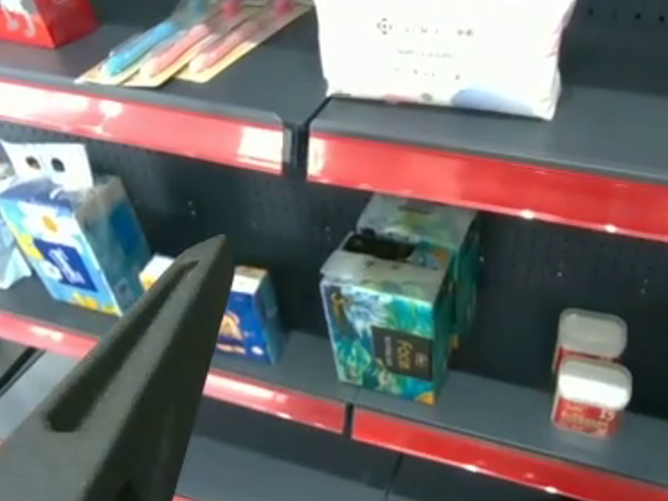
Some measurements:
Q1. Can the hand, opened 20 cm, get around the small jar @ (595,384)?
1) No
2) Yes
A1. 2) Yes

